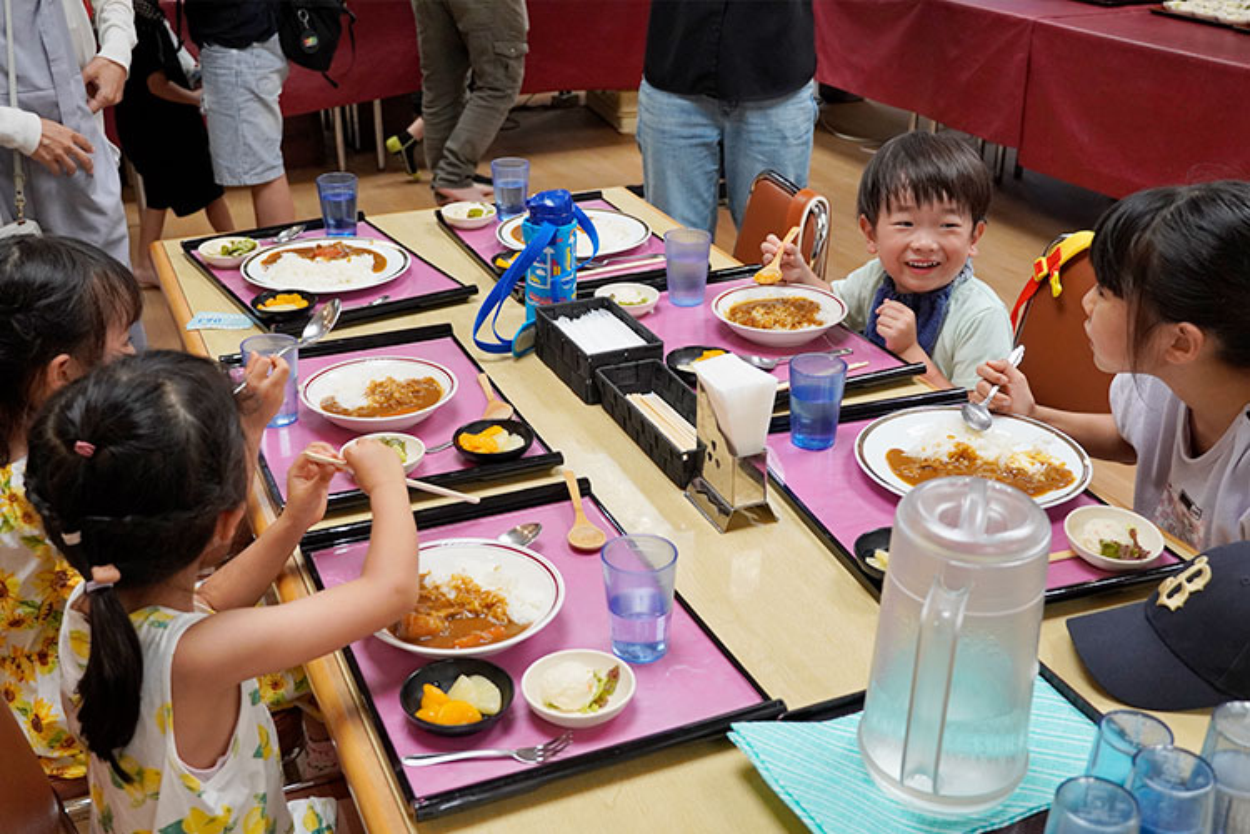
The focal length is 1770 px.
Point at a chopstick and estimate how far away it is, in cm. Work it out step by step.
Location: (409, 481)
Endpoints: (304, 452), (480, 501)
Size in the image = sqrt((480 - 304)^2 + (501 - 452)^2) = 183 px
Physical size: about 17.2 cm
Distance from the camera = focal length * physical size / size in the image = 1770 * 17.2 / 183 = 166.4 cm
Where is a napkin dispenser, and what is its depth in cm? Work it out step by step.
Location: (732, 442)
Endpoints: (732, 354), (732, 526)
Size in the image = 526 - 354 = 172 px
Physical size: about 16.9 cm
Distance from the camera = focal length * physical size / size in the image = 1770 * 16.9 / 172 = 173.9 cm
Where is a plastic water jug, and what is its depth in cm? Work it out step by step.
Location: (955, 644)
Endpoints: (935, 811), (979, 481)
Size in the image = sqrt((979 - 935)^2 + (811 - 481)^2) = 333 px
Physical size: about 24.9 cm
Distance from the camera = focal length * physical size / size in the image = 1770 * 24.9 / 333 = 132.4 cm
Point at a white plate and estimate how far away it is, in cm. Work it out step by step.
Location: (954, 424)
Endpoints: (859, 436), (1089, 456)
Size in the image = sqrt((1089 - 859)^2 + (456 - 436)^2) = 231 px
Physical size: about 24.9 cm
Distance from the camera = focal length * physical size / size in the image = 1770 * 24.9 / 231 = 190.8 cm
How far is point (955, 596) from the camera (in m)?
1.285
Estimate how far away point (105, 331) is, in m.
1.905
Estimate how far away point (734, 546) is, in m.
1.736
